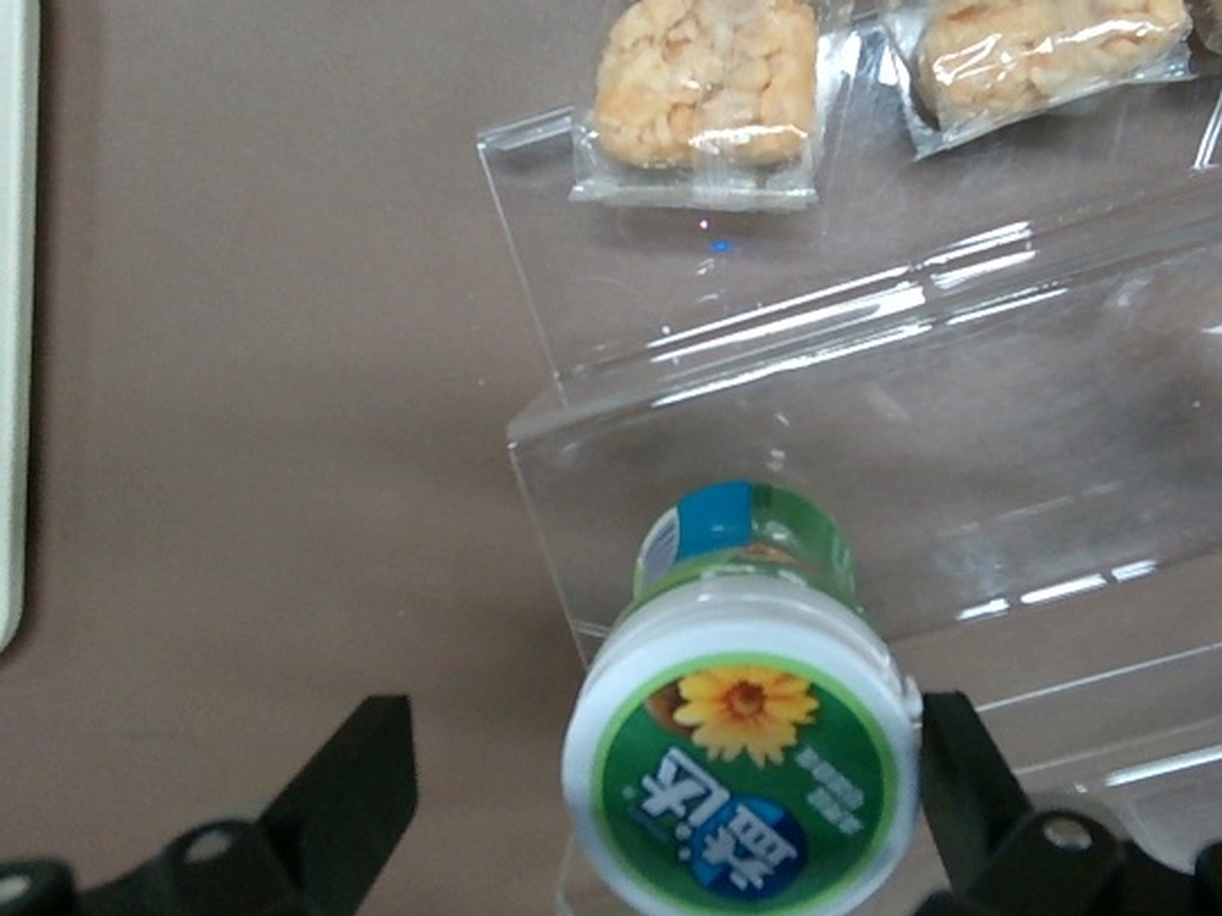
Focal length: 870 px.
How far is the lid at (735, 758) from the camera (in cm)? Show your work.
Actual span ≈ 5.3 cm
Edges: (563, 758), (917, 758)
Span in the image = 917 - 563 = 354 px
Distance = focal length * actual span / span in the image = 870 * 5.3 / 354 = 13.0 cm
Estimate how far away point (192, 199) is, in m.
0.287
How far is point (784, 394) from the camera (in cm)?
27.7
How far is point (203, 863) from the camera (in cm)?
9.3
